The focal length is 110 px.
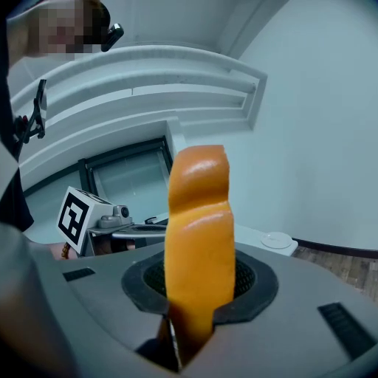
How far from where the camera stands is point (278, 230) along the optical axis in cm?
111.9

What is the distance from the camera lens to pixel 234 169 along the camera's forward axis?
1119 millimetres

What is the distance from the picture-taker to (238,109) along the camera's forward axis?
117.8 cm

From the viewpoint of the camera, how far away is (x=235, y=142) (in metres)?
1.13

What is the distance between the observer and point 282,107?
2.333ft

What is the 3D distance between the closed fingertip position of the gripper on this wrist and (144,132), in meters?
1.11

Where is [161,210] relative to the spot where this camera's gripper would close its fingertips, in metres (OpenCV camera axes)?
(-0.287, 0.176, 1.041)

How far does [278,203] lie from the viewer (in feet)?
3.62

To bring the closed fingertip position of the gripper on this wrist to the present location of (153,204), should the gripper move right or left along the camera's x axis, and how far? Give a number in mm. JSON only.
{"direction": "left", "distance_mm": 367}

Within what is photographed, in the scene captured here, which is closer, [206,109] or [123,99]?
[123,99]

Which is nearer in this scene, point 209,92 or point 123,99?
point 123,99

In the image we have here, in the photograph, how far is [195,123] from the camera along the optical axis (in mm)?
1018

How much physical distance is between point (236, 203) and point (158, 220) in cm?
84.1

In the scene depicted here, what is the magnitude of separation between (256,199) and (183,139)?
1.06m

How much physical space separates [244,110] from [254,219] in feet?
4.61

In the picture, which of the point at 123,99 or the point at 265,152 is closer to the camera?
the point at 123,99

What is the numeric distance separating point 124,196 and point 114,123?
0.69m

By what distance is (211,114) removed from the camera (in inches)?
42.07

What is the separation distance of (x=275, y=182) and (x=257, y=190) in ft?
0.74

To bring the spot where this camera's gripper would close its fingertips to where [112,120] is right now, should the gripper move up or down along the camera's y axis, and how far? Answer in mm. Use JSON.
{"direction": "up", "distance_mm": 651}

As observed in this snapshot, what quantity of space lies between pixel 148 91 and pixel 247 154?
121.0cm

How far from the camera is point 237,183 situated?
1.12m

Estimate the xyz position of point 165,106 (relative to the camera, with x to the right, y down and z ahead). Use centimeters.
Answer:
(-25.2, -81.3, 94.3)

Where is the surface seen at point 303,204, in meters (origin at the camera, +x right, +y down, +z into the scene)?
(1.177, 0.165, 0.815)

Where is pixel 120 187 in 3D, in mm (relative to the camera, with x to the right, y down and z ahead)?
(-692, -17, 1052)
